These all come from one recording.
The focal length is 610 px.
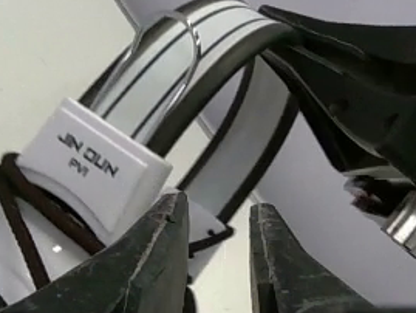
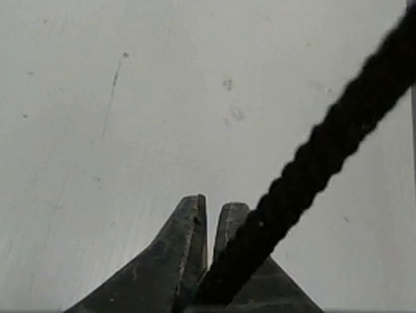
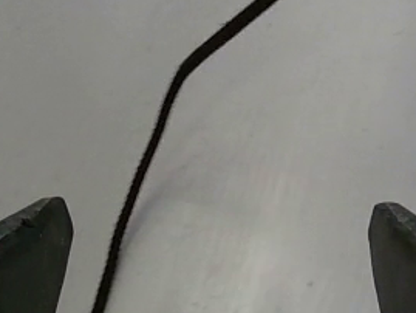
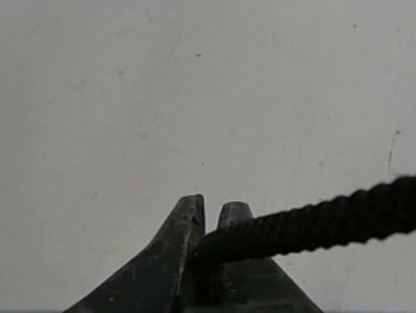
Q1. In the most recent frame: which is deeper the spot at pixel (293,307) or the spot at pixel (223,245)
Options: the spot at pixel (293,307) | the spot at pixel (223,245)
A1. the spot at pixel (223,245)

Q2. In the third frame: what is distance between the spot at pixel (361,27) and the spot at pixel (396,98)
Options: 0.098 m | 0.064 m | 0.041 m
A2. 0.041 m

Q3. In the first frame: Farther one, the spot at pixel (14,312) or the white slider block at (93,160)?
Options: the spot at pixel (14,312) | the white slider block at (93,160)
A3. the white slider block at (93,160)

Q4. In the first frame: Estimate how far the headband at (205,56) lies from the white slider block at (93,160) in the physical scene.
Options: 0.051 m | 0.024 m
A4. 0.051 m

